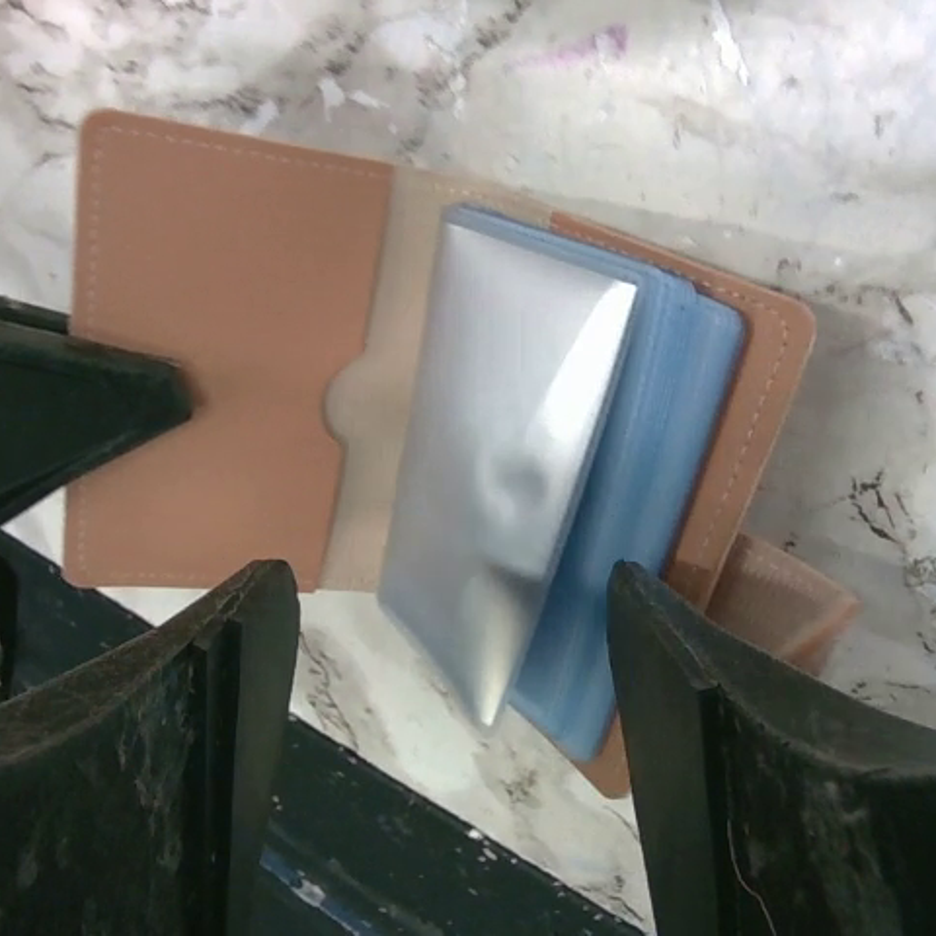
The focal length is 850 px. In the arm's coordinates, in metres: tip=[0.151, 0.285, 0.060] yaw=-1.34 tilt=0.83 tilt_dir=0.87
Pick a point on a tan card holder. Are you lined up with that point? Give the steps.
Tan card holder: pixel (258, 242)
Going straight down, the gripper lands at: (508, 549)
Gap right in the image ≈ -0.050 m
Gap up in the image ≈ 0.059 m
Image right, in the arm's axes = (cos(yaw), sin(yaw)) = (cos(-1.34), sin(-1.34)) = (0.229, -0.973)
Image up, in the arm's axes = (-sin(yaw), cos(yaw)) = (0.973, 0.229)
Move = gap right * image right + gap up * image up = -0.050 * (0.229, -0.973) + 0.059 * (0.973, 0.229) = (0.046, 0.062) m
New position = tip + move = (0.151, 0.285) + (0.046, 0.062) = (0.197, 0.347) m
Length of the move = sqrt(0.046^2 + 0.062^2) = 0.077 m
Lined up (within 0.02 m)? 0.077 >= 0.02, so no
